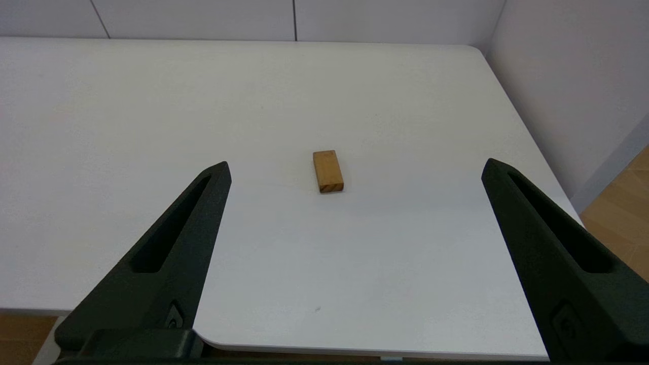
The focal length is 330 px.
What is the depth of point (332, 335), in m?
0.284
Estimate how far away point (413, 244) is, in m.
0.348
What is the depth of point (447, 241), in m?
0.352
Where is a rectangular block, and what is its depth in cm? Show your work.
Position in the image: (327, 171)
Edge pixels: (315, 174), (340, 169)
Apparent size = sqrt((340 - 315)^2 + (174 - 169)^2) = 25 px
True size ≈ 3.1 cm
Distance = focal length * true size / apparent size = 330 * 3.1 / 25 = 40.9 cm
